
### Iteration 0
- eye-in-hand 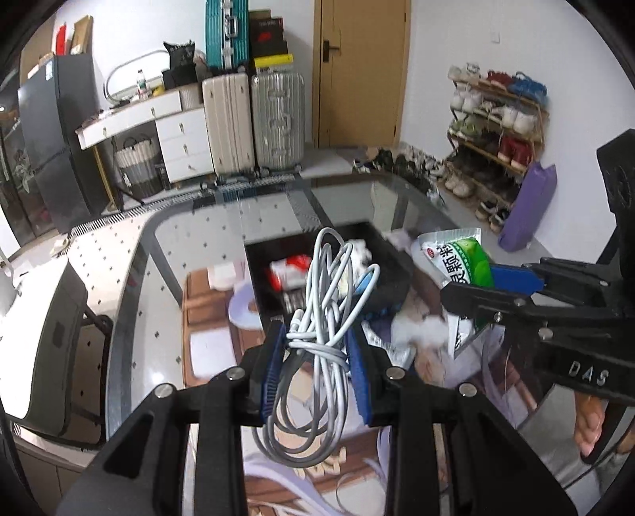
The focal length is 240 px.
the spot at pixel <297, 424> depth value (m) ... 0.206

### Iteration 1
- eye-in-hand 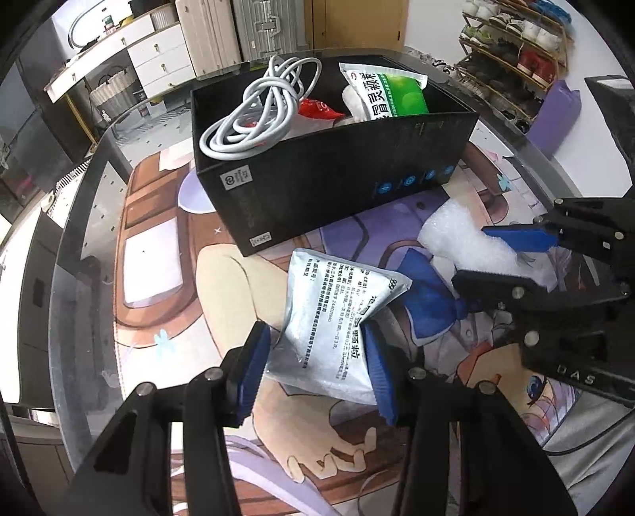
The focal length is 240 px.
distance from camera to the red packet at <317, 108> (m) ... 0.148
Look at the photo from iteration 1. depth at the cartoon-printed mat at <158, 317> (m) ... 0.134
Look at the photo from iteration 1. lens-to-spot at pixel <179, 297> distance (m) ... 0.140
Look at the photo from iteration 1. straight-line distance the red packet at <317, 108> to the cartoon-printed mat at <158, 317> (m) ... 0.180
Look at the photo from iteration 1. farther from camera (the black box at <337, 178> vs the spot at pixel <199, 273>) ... spot at pixel <199, 273>
